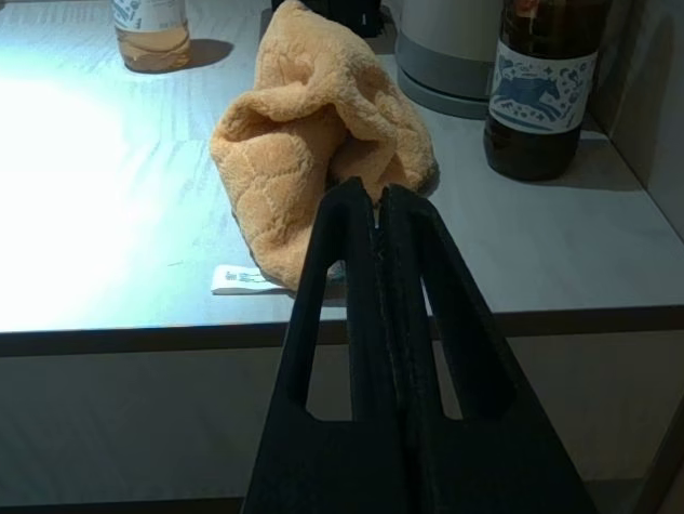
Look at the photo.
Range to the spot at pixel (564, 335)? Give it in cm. 40.4 centimeters
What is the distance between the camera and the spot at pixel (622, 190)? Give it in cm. 47.4 centimeters
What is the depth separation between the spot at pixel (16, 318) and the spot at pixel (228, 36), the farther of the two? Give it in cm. 30.3 centimeters
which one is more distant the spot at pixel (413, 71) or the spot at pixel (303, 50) the spot at pixel (413, 71)
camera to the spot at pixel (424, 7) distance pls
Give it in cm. 52.6 centimeters
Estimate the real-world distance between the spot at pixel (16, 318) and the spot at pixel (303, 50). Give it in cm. 23.2 centimeters
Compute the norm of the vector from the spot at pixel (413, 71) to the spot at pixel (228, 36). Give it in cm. 22.1 centimeters
